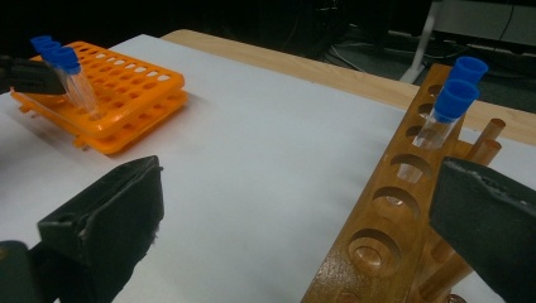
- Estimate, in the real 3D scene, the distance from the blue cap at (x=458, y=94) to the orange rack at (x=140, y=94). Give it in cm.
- 29.6 centimeters
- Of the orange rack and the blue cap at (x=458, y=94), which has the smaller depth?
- The blue cap
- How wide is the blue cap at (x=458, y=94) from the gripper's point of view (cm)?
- 1.5 centimeters
